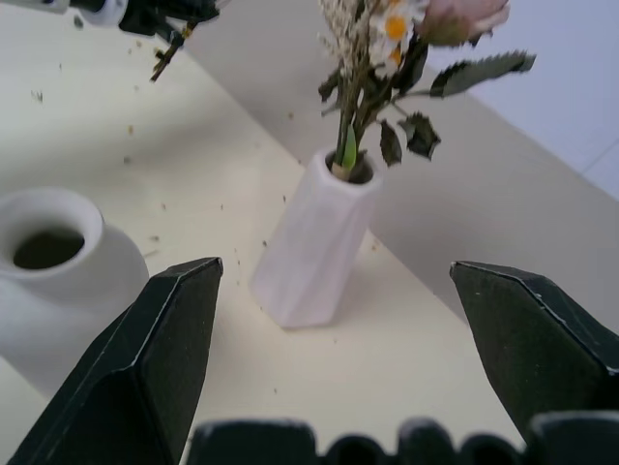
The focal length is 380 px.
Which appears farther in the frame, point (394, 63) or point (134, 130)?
point (134, 130)

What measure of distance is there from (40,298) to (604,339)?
0.188 m

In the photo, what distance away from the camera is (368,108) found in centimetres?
20.4

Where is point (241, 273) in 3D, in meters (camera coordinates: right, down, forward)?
(-0.056, 0.036, 0.339)

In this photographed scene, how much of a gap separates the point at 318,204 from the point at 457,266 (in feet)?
0.470

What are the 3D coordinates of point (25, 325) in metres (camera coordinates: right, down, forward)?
(-0.119, 0.040, 0.161)

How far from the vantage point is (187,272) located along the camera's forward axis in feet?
0.268

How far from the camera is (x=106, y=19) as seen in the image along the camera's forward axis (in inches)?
10.83

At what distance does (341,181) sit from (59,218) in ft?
0.487

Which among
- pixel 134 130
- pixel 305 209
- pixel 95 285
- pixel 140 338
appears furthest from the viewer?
pixel 134 130

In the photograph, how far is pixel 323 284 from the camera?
0.281 meters

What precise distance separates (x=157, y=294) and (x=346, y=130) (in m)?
0.173

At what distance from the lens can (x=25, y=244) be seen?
16.8cm

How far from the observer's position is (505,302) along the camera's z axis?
8.0 cm

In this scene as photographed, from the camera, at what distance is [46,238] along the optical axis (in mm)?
175

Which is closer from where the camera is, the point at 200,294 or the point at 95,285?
the point at 200,294

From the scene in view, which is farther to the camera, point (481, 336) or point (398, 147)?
point (398, 147)

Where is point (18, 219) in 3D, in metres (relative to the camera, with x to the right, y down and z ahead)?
(-0.126, -0.006, 0.166)

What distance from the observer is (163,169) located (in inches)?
15.12

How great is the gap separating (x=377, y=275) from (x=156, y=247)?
21.0cm

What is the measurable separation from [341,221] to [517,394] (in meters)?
0.171

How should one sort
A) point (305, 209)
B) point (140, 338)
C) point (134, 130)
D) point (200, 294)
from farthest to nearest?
point (134, 130) → point (305, 209) → point (200, 294) → point (140, 338)

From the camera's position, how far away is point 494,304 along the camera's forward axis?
0.275ft
